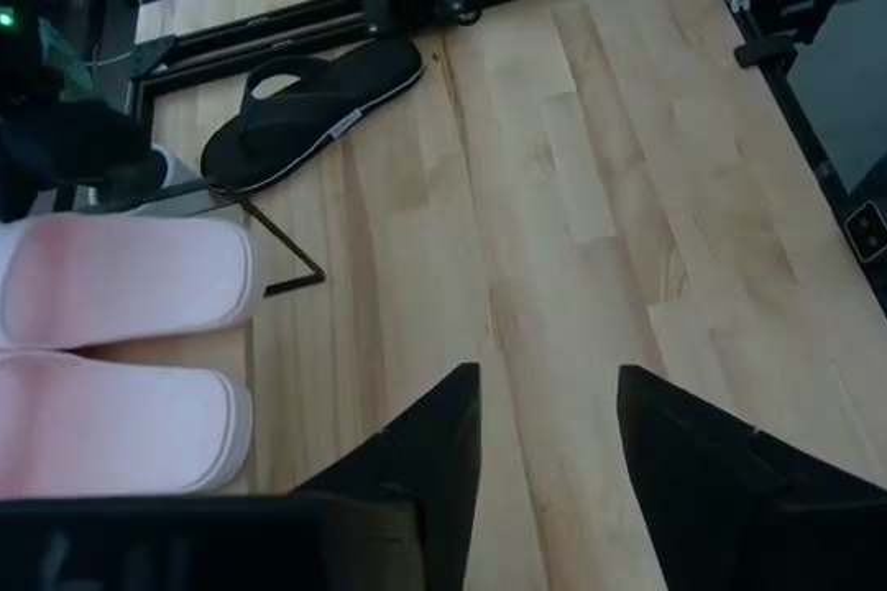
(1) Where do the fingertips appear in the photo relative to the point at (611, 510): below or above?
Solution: In the photo, the fingertips are above the point at (611, 510).
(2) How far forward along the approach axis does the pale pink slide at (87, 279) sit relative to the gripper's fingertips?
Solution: The pale pink slide at (87, 279) is 25.5 centimeters ahead.
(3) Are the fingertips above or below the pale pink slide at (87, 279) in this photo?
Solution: The fingertips appear below the pale pink slide at (87, 279) in the photo.
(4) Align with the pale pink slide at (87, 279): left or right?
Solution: Left.
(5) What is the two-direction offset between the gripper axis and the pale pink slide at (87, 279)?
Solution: To center the pale pink slide at (87, 279) on the tool axis, the gripper moves 30.2 centimeters to the left and 5.7 centimeters down.
